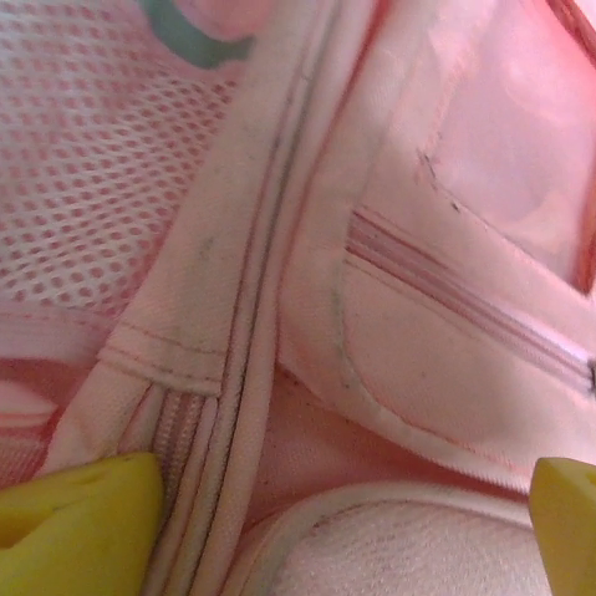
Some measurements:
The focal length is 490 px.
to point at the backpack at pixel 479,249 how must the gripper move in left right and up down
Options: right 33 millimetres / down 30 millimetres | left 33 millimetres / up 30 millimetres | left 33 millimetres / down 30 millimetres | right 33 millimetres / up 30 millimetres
right 33 millimetres / up 30 millimetres
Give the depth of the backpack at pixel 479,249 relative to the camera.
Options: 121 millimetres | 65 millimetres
121 millimetres
